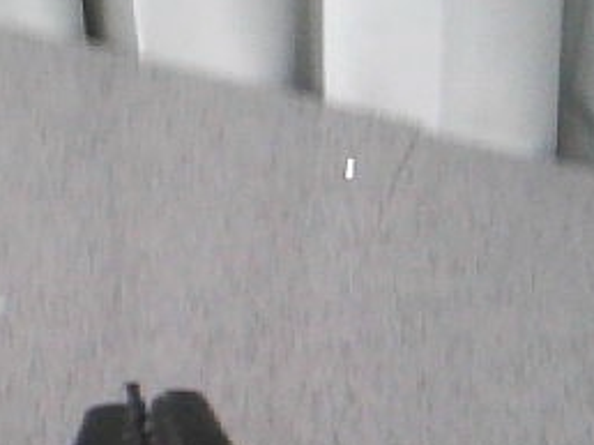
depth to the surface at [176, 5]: 0.658 metres
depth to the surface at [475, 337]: 0.538 metres
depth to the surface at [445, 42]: 0.601 metres
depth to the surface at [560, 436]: 0.503 metres
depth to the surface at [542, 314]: 0.549 metres
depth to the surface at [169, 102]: 0.650 metres
